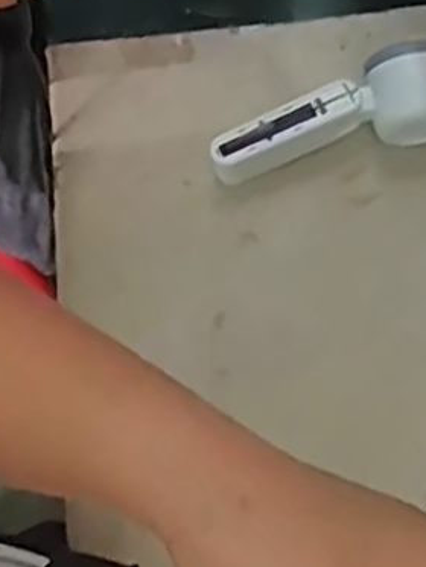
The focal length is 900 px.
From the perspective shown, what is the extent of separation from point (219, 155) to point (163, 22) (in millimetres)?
126

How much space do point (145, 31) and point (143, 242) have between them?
15.7 centimetres

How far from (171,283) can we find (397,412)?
163 millimetres

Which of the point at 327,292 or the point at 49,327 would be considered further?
the point at 327,292

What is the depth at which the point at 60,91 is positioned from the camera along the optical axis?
62.4 cm

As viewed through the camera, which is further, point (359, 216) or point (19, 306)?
point (359, 216)

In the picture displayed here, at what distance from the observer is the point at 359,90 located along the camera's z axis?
567mm

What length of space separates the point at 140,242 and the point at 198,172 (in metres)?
0.062

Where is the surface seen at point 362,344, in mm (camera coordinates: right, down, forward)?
(95, 38, 571)

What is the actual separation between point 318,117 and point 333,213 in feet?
0.215

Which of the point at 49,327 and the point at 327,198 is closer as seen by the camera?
the point at 49,327

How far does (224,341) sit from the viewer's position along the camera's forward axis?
22.62 inches

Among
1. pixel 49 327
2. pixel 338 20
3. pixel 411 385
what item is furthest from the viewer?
pixel 338 20

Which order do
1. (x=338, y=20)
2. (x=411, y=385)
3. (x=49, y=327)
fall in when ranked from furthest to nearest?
(x=338, y=20) > (x=411, y=385) > (x=49, y=327)

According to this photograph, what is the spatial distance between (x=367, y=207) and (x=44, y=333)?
34.4 cm

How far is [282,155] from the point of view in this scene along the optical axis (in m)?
0.597

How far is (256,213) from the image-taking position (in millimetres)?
592

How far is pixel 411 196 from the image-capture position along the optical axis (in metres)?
0.585

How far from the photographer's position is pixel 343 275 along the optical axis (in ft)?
1.903

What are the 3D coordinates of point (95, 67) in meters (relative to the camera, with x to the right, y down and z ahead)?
(-0.082, -0.150, 0.629)

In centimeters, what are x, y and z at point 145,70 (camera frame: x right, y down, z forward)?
(-4.7, -14.9, 62.9)

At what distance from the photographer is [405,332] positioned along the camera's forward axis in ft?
1.877

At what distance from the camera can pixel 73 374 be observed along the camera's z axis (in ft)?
0.926
